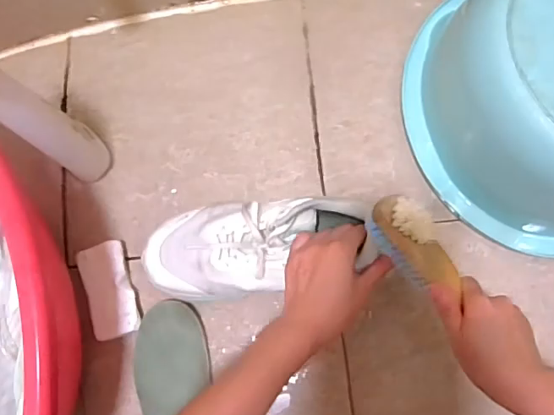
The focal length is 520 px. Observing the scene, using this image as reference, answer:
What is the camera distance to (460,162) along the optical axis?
55.8cm

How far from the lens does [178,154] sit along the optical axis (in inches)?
24.25

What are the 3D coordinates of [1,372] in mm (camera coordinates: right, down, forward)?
(-288, 158, 464)

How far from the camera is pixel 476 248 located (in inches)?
22.23

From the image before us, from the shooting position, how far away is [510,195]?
538 mm

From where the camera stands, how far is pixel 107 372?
0.573 m

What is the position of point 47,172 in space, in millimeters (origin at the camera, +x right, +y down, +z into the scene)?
(-293, -49, 618)

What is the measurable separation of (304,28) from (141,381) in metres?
0.465

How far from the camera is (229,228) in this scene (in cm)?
52.1

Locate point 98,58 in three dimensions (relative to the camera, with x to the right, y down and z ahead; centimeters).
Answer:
(-24.0, -20.0, 65.1)

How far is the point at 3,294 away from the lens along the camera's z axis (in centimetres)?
49.1

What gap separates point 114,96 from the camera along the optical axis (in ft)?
2.098

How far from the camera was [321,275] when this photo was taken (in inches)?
17.55
